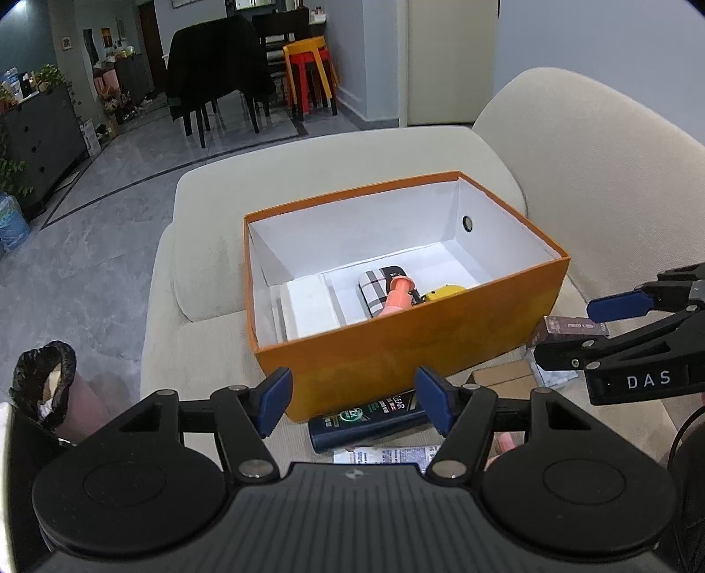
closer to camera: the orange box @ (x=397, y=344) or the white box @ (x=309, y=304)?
The nearer one is the orange box.
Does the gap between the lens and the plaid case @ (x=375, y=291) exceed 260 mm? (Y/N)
Y
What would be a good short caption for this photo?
Open box on a beige sofa
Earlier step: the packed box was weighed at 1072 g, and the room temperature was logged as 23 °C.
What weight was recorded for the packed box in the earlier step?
The packed box was recorded at 1072 g.
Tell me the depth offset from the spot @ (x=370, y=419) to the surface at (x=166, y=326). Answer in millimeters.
143 mm, approximately.
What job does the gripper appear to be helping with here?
Sorting items into a box
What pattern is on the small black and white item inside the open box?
Plaid
